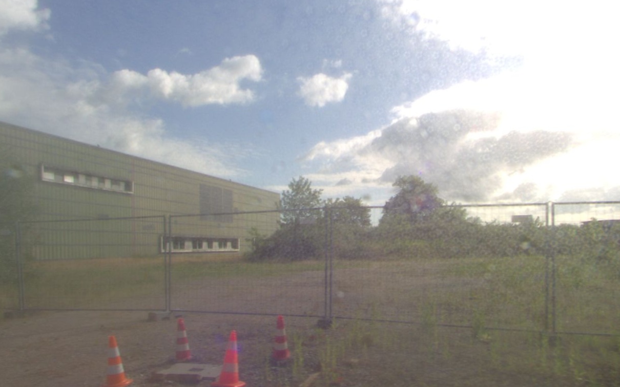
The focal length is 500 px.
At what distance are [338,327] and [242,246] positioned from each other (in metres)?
65.0

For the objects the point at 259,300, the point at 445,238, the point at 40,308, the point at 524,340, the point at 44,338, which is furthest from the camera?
the point at 445,238

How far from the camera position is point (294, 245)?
49161 mm

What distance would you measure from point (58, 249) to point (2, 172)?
70.2 ft

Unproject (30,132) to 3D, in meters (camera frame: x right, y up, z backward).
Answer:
(-21.29, 4.36, -39.62)

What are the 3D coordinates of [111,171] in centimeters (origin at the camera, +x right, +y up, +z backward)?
(-1843, 190, -4771)

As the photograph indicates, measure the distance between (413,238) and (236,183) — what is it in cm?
2593

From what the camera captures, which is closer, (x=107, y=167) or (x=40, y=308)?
(x=40, y=308)

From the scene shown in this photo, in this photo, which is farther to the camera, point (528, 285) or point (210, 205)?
point (210, 205)

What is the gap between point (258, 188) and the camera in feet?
256

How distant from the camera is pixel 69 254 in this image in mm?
42273

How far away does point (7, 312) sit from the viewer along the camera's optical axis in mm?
10496

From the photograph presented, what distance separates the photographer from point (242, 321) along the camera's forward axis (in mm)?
9229

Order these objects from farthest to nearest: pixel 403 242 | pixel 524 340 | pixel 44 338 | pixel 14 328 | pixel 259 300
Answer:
1. pixel 403 242
2. pixel 259 300
3. pixel 14 328
4. pixel 44 338
5. pixel 524 340

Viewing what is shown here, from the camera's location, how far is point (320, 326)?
8094 mm

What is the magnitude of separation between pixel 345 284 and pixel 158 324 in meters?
9.86

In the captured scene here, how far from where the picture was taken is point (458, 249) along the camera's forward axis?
5620 cm

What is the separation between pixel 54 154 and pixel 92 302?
108ft

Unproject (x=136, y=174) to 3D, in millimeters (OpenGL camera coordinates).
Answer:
(-17241, 1758, -51037)

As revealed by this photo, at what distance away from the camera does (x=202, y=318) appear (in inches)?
386

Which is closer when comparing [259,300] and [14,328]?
[14,328]

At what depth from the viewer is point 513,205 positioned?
748 cm

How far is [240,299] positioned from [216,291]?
7.85 ft
